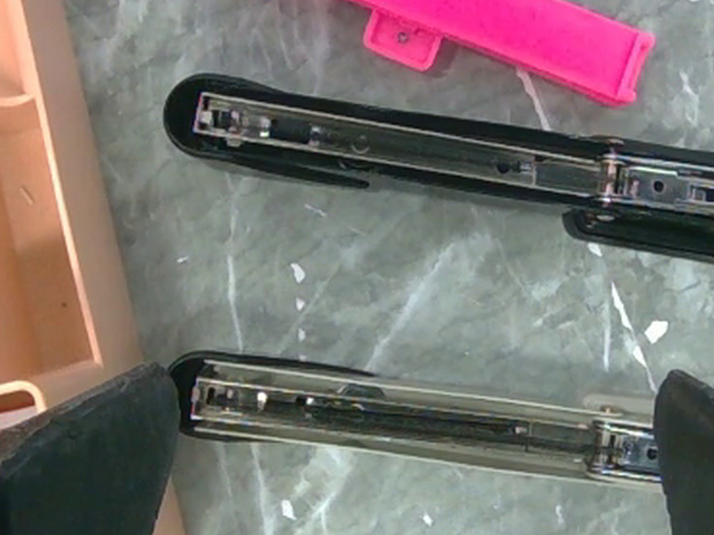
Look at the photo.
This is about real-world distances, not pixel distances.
Measure the point at x=170, y=512 to the point at x=301, y=353, straight line. Answer: 6.8 cm
What is the distance between the camera and the point at x=661, y=95? Answer: 28.9 cm
How far from the camera would you say the point at x=370, y=204 is? Answer: 29.2 cm
Distance, the point at x=661, y=95 to the point at x=287, y=383? Answer: 16.5 cm
How far from the camera would you say the point at x=534, y=520 is? Answer: 28.9 cm
Please tell me the depth of the point at x=301, y=353 as seen from the camera. Answer: 29.3 cm
depth of the point at x=287, y=383 Answer: 26.8 cm
